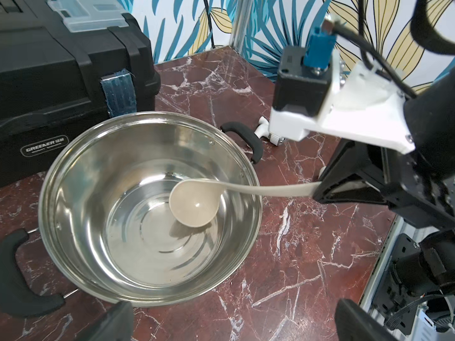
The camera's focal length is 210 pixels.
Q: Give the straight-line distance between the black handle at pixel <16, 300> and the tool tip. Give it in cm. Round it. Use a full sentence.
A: The gap between the jaw tips and the black handle at pixel <16, 300> is about 20cm.
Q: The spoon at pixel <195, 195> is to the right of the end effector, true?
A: No.
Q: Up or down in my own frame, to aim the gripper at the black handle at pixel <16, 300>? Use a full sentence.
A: In the gripper's frame, the vertical direction toward the black handle at pixel <16, 300> is down.
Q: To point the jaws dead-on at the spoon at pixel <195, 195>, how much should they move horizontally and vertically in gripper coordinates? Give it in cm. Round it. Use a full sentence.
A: The alignment correction needed for the spoon at pixel <195, 195> in the gripper frame is 6cm to the left and 8cm down.
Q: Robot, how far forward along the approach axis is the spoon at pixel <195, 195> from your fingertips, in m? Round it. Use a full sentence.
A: Along where the gripper points, the separation between its tips and the spoon at pixel <195, 195> is 0.24m.
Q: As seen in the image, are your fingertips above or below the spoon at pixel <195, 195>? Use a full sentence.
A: The fingertips appear below the spoon at pixel <195, 195> in the image.
